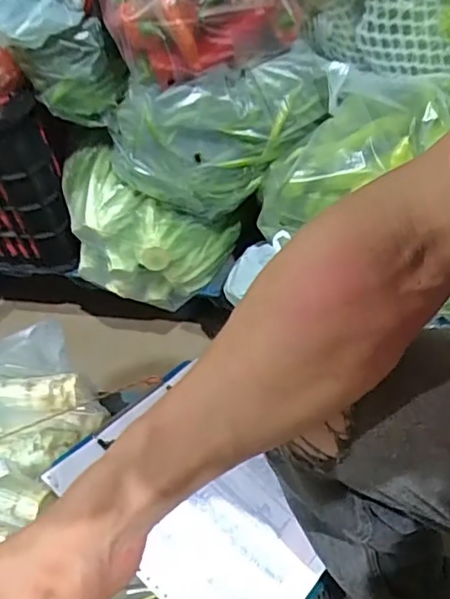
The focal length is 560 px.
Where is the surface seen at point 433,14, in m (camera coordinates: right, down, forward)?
(0.249, -0.336, 0.687)

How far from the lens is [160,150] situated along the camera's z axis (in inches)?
28.97

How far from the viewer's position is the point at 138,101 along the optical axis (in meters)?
0.733

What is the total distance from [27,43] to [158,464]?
599 mm

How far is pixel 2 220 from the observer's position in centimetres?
88.9

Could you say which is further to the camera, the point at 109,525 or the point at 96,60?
the point at 96,60

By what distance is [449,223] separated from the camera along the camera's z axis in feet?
0.969

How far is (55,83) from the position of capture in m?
0.767

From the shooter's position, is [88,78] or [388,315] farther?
[88,78]

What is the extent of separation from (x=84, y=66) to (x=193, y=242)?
0.246 m

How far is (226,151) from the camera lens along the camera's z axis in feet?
2.371

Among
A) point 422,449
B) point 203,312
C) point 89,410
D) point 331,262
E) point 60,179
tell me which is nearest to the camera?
point 331,262

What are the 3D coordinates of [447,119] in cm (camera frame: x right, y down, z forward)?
(25.2, -20.2, 63.9)

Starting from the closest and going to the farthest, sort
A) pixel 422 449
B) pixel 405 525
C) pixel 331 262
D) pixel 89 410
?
pixel 331 262 → pixel 422 449 → pixel 405 525 → pixel 89 410

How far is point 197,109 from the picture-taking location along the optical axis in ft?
2.319

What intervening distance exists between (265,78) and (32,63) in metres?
0.283

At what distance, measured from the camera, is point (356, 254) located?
1.009 ft

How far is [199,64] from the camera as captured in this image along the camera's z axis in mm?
678

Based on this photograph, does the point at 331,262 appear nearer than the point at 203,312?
Yes

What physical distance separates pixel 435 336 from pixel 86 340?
0.750 meters

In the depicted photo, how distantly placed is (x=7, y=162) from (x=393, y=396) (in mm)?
652

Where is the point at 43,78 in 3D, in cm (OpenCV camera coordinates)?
(-21.9, -26.8, 76.5)

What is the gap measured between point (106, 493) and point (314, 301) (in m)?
0.154
